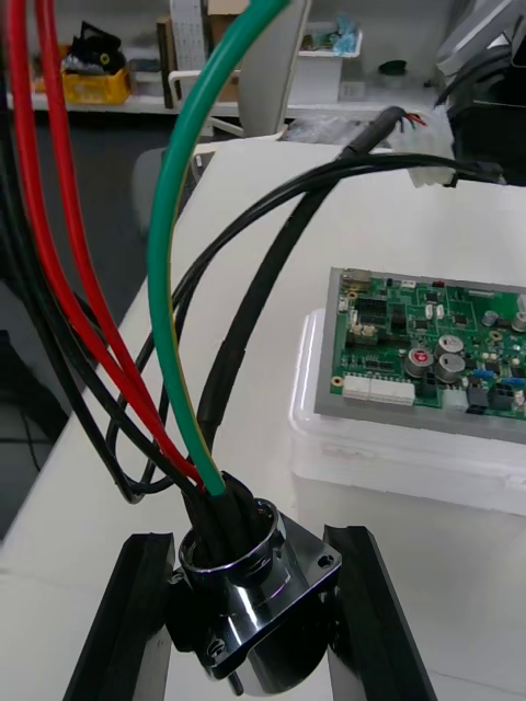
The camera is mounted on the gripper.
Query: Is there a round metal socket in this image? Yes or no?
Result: yes
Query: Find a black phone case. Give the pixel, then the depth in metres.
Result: I don't see the black phone case anywhere in the frame.
